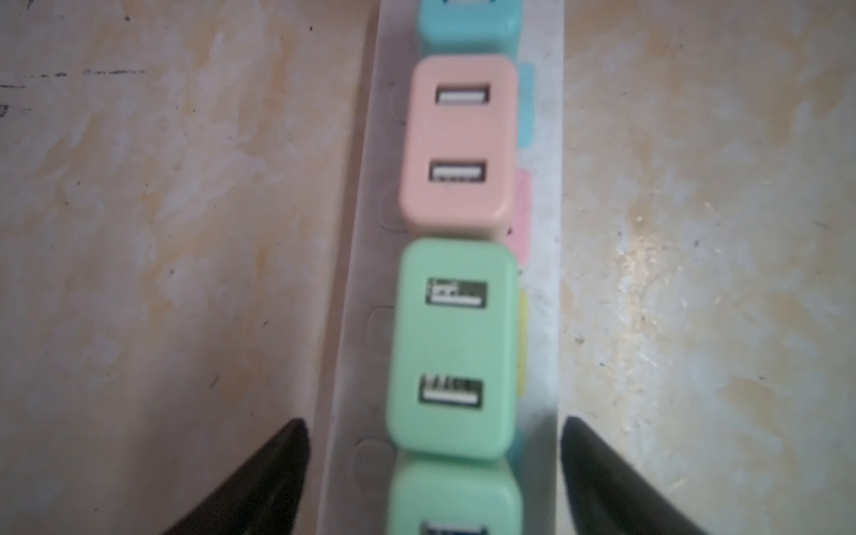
Operator: If the two were slid sideways, each keeping its distance from the camera, until they overlapped in the picture, which of the long white power strip or the pink socket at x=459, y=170 would be on top?
[A] the pink socket
[B] the long white power strip
Robot: A
Operator: If the picture loses rows of pixels from its top, does the pink socket outlast the teal cube plug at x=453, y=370?
[A] no
[B] yes
Robot: A
Operator: Scanning upward from the bottom edge of the image, which of the long white power strip or the teal cube plug do you hit last?
[A] the teal cube plug
[B] the long white power strip
Robot: A
Operator: Does the long white power strip fail to be nearer the camera than the pink socket?
[A] no
[B] yes
Robot: B
